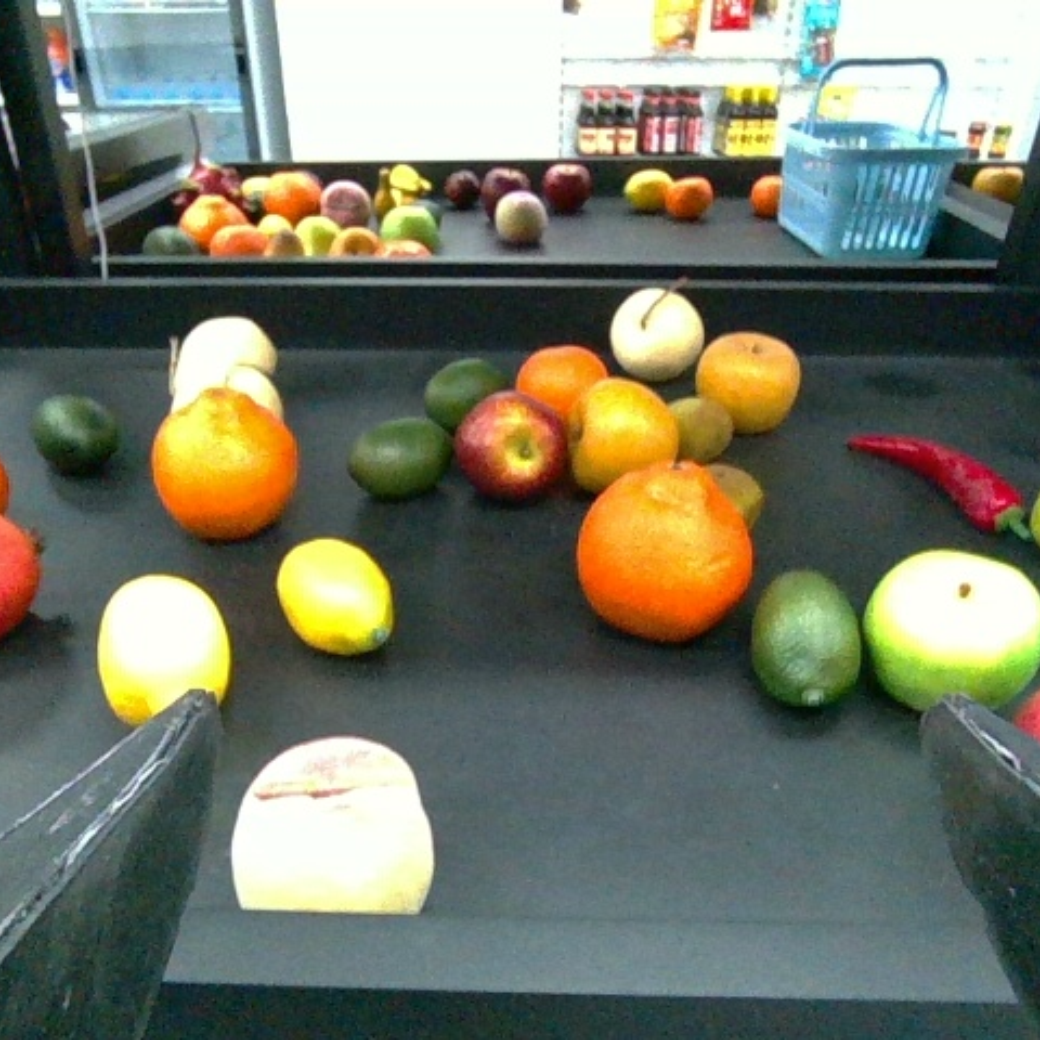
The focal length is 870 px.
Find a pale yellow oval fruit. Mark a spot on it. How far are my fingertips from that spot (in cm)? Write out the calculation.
Where the fingertips would meet: at (559, 724), depth ~ 10.0 cm
Pale yellow oval fruit: at (163, 646), depth ~ 44.0 cm
Forward = object depth - fingertip depth = 44.0 - 10.0 = 34.0 cm
Right of the fingertips ~ -17.6 cm
Down from the fingertips ~ 3.7 cm
Distance = sqrt(forward**2 + right**2 + down**2) = sqrt(34.0**2 + (-17.6)**2 + 3.7**2) = 38.5 cm
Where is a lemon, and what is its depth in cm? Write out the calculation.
Position in the image: (336, 592)
Edges: (335, 538), (335, 655)
Size in pixels = 655 - 538 = 117 px
True size ~ 7.1 cm
Distance from the camera = focal length * true size / size in pixels = 870 * 7.1 / 117 = 52.8 cm
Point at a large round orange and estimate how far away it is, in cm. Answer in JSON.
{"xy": [224, 464], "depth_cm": 58.5}
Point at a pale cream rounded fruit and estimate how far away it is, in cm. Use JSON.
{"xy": [332, 824], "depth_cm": 33.4}
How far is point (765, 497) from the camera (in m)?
0.684
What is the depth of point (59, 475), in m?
0.706
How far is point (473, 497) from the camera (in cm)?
67.4
